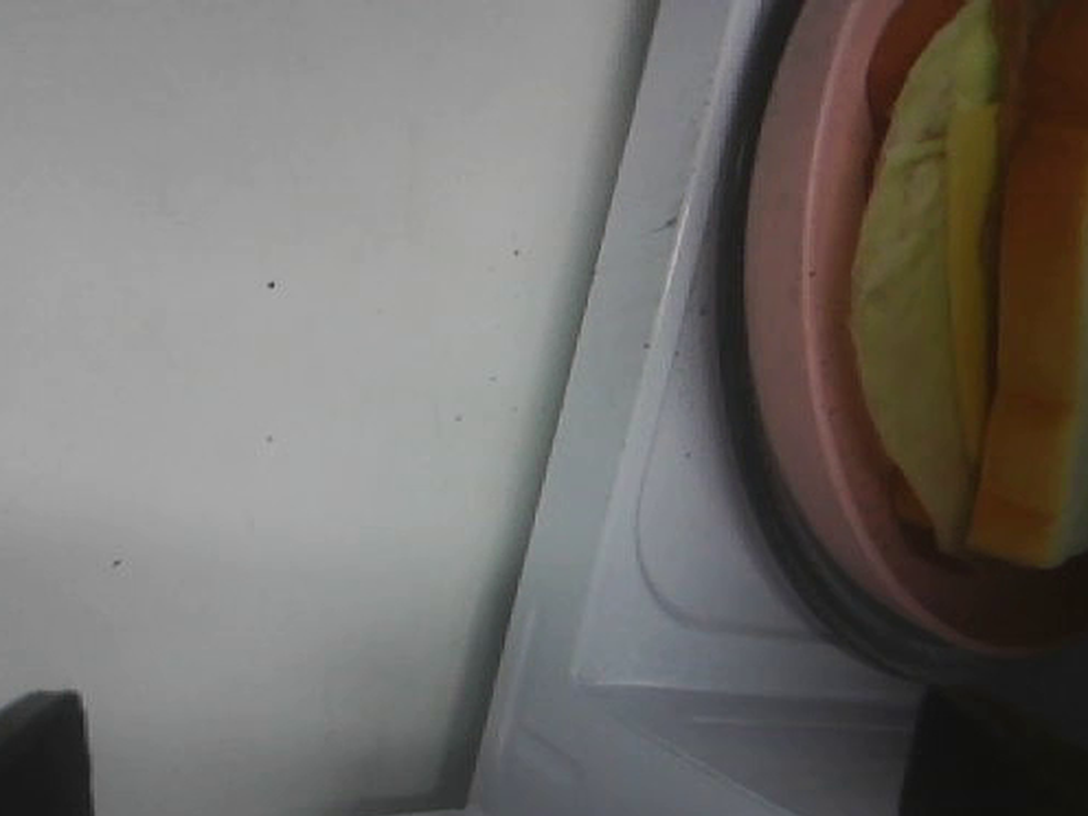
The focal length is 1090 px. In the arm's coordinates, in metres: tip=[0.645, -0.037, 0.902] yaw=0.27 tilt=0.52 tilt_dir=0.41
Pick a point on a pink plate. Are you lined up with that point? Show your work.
Pink plate: at (986, 604)
Where the gripper would land: (150, 453)
Gap right in the image ≈ 0.188 m
Gap up in the image ≈ -0.045 m
Image right, in the arm's axes = (cos(yaw), sin(yaw)) = (cos(0.27), sin(0.27)) = (0.964, 0.267)
Image up, in the arm's axes = (-sin(yaw), cos(yaw)) = (-0.267, 0.964)
Move = gap right × image right + gap up × image up = 0.188 × (0.964, 0.267) + (-0.045) × (-0.267, 0.964) = (0.193, 0.007) m
Goal = tip + move = (0.645, -0.037) + (0.193, 0.007) = (0.838, -0.030) m
Length of the move = √(0.193² + 0.007²) = 0.193 m
Lined up (within 0.02 m)? 0.193 ≥ 0.02, so no
